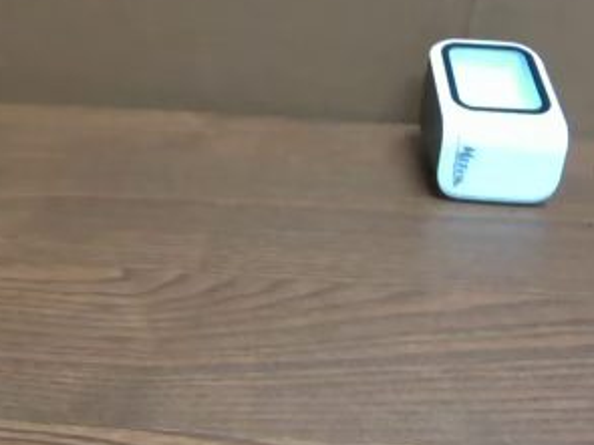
- Could you figure out which of pixel (576, 145) and pixel (212, 272) is farther away?
- pixel (576, 145)
- Along the viewing direction, how far away is pixel (9, 286) (meters)?
- roughly 0.373 meters
- Guess how far pixel (1, 23) is from the lens. [meters]
- roughly 0.593 meters
- Give me the range from the camera to pixel (462, 43). [meters]
- roughly 0.552 meters
- Tell me the distance between the camera and pixel (347, 228). [meters]
- roughly 0.465 meters
- Tell me how far into the scene pixel (305, 254) sits, measured from the camera. [meters]
- roughly 0.433 meters
